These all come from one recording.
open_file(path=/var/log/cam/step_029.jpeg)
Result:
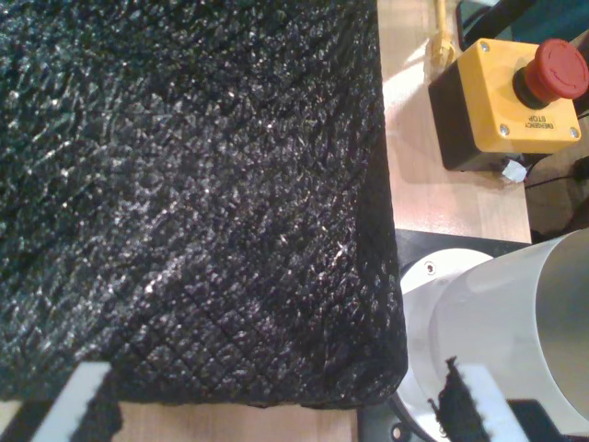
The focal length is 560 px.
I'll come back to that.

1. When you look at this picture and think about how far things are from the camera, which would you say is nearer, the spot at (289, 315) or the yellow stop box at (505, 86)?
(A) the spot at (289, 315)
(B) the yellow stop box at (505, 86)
A
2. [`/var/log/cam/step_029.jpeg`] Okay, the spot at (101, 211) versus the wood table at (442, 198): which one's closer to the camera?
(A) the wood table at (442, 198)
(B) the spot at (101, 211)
B
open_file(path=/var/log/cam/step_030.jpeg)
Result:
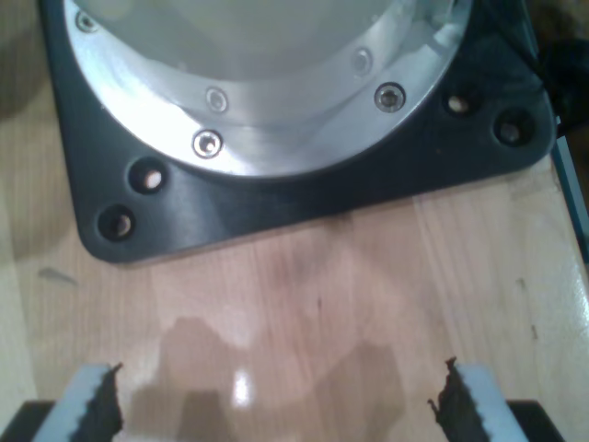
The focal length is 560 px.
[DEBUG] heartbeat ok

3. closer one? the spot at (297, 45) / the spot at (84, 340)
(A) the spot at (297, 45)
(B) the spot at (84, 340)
A
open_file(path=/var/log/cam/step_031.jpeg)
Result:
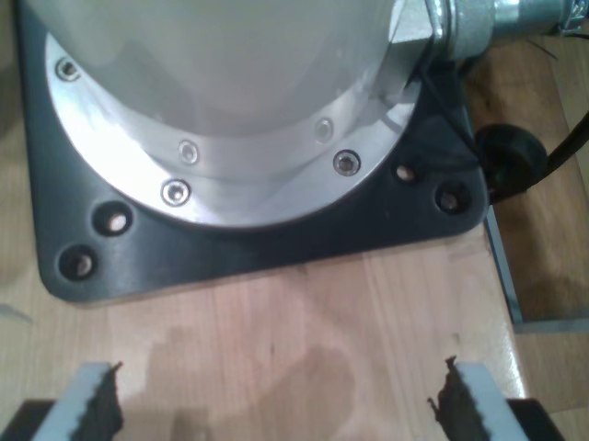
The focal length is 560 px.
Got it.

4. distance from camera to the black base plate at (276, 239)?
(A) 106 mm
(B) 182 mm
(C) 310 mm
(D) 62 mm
B
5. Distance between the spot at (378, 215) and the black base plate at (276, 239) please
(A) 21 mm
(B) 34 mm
B
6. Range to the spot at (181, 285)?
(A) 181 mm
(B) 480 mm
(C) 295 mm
A
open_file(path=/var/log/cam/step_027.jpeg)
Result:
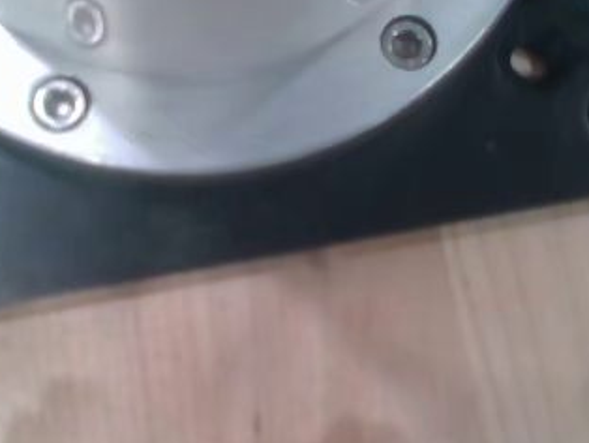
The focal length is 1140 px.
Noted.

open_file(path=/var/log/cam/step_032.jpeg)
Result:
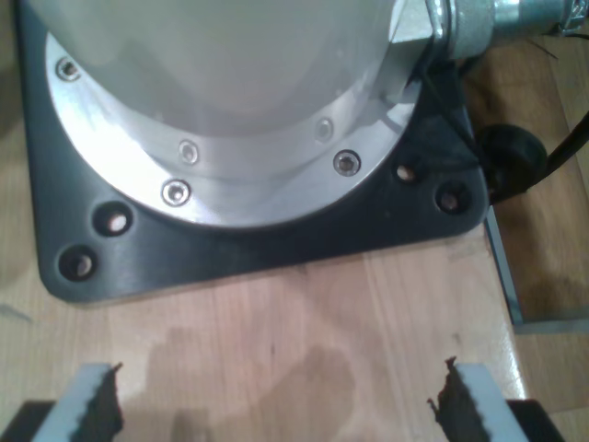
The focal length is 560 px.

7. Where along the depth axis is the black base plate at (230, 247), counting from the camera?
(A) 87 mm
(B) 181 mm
B
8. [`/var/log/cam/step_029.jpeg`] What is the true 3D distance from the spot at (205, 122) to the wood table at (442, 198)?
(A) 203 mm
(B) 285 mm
A
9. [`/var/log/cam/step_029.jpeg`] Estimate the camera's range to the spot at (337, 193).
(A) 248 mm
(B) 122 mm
A
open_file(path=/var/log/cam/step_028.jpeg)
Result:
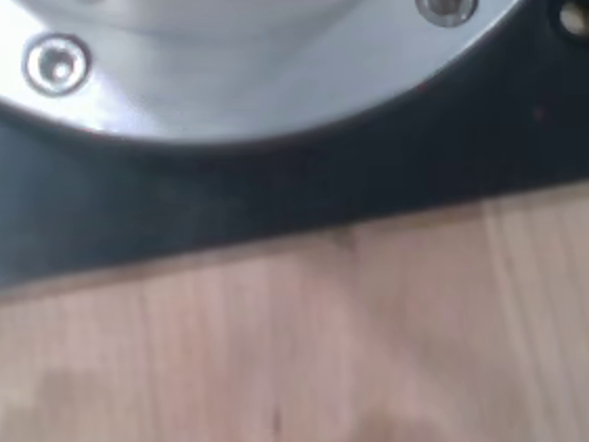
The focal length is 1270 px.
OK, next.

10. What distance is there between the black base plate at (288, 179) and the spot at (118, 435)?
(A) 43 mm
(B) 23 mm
A
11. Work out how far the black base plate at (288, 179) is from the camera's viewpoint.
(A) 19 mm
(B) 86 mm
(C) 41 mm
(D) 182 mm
D
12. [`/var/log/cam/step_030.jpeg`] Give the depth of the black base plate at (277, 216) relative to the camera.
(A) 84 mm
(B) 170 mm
B
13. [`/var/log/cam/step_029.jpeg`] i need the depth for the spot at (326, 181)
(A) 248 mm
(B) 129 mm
A
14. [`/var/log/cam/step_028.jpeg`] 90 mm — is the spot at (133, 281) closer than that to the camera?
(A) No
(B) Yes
A
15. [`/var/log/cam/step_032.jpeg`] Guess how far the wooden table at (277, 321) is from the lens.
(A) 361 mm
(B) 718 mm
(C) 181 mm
C
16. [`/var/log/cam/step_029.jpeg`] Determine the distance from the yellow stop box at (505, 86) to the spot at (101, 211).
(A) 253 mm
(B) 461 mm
A
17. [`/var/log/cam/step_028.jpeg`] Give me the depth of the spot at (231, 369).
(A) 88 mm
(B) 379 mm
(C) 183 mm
C
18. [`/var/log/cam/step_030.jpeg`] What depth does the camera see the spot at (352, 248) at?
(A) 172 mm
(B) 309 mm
A
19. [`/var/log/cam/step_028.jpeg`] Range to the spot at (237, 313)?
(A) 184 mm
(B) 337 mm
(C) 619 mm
A
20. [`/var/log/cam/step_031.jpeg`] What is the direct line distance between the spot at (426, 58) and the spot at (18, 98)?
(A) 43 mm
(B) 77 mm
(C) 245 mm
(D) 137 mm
D
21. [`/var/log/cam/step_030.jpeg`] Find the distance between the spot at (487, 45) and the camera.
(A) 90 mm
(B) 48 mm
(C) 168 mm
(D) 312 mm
C
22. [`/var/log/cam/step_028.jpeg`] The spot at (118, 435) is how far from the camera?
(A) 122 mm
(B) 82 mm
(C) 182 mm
C
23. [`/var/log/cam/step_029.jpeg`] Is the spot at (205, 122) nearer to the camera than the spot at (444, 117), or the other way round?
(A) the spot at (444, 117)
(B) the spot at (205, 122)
B
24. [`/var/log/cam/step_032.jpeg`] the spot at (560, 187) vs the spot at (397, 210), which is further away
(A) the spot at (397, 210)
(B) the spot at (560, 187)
B
